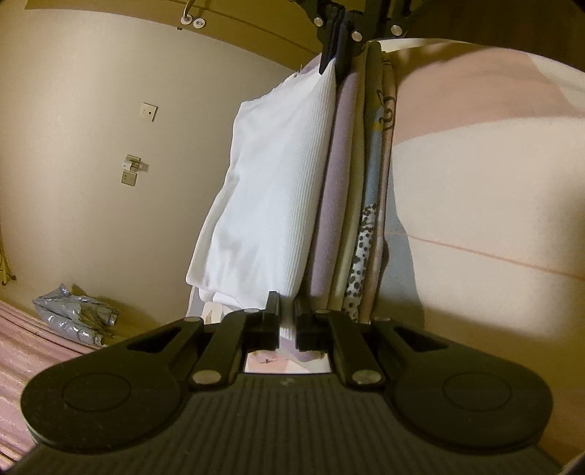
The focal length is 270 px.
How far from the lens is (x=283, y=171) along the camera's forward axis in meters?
0.17

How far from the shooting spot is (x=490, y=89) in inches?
3.48

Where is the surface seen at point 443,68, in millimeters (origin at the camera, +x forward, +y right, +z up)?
(120, 92, 97)

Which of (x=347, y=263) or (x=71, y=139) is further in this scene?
(x=71, y=139)

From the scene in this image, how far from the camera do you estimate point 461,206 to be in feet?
0.33

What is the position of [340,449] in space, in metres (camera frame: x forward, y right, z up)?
(0.037, 0.010, -0.039)

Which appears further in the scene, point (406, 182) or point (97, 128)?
point (97, 128)

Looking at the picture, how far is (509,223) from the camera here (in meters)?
0.08

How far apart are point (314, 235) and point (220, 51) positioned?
1274 millimetres

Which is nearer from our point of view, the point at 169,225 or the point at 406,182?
the point at 406,182

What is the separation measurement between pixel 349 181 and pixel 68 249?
1716 millimetres

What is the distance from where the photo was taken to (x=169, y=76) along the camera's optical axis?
1040 mm

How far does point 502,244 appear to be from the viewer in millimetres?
78

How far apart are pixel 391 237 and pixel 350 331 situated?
0.07 metres

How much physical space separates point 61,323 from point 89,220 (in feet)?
2.05

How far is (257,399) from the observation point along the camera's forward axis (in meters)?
0.05

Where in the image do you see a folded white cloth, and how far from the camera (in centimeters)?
(278,190), 16.6 centimeters

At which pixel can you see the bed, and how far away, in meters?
[475,183], 0.093 meters

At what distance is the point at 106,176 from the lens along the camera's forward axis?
115.9 cm
